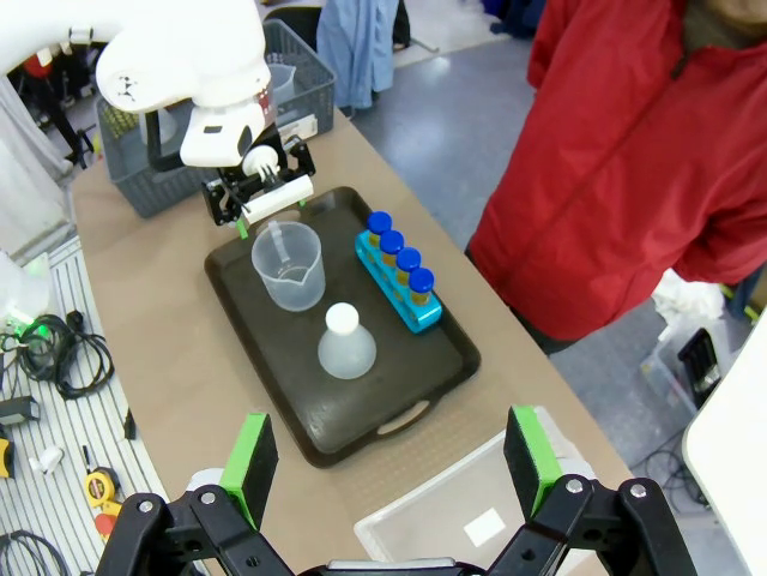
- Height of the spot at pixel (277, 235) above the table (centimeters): 9.9
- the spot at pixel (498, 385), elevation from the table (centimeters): 0.0
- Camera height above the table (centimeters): 61.6
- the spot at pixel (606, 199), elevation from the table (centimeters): 20.6
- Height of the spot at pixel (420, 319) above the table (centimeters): 5.5
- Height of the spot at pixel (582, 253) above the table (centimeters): 10.6
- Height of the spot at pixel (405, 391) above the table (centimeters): 0.0
